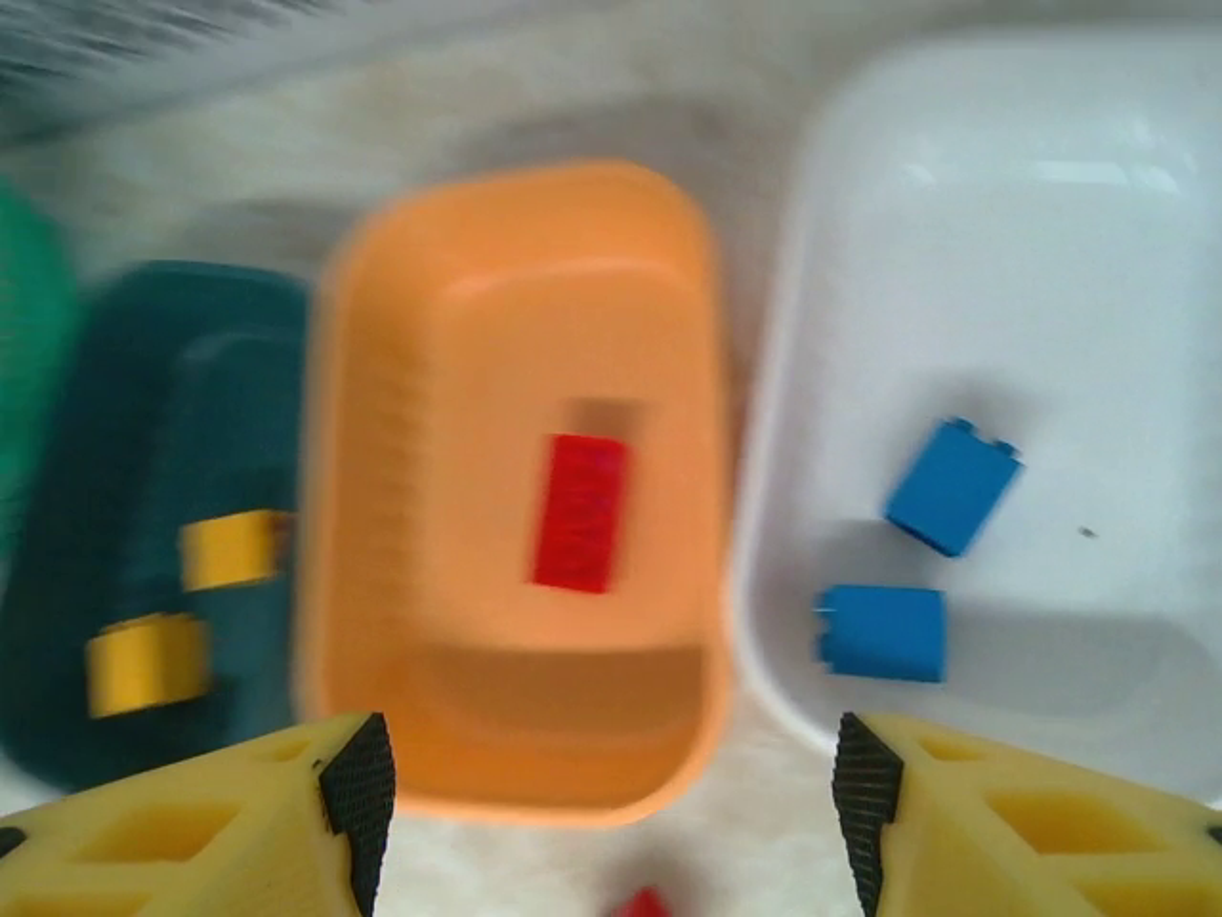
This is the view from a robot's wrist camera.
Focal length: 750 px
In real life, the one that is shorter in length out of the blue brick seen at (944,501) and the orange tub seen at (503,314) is the blue brick.
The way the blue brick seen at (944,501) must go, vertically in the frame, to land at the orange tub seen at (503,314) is up.
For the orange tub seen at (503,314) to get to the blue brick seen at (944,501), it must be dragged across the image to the right.
